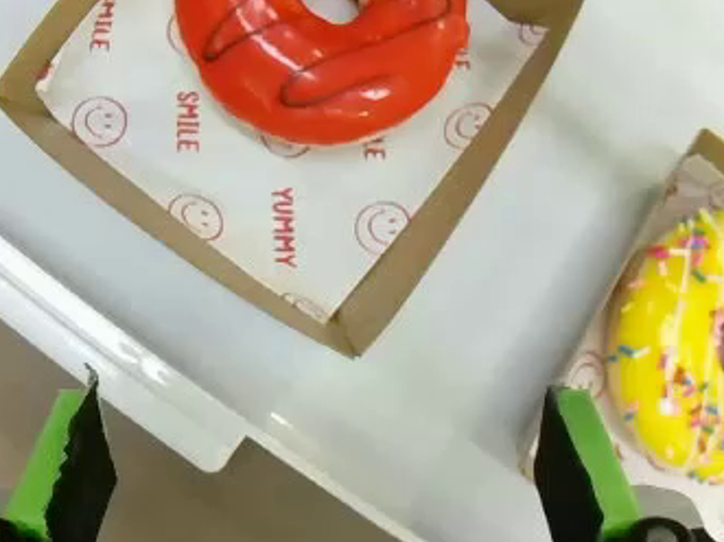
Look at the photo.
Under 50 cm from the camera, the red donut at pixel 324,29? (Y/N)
Y
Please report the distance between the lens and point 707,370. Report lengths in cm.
roughly 23.6 cm
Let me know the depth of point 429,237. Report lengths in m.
roughly 0.243 m
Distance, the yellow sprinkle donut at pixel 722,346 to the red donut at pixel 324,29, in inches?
roughly 6.6 in
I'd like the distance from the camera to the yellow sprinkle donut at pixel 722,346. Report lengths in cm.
roughly 25.0 cm
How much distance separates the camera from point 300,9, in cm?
roughly 21.9 cm
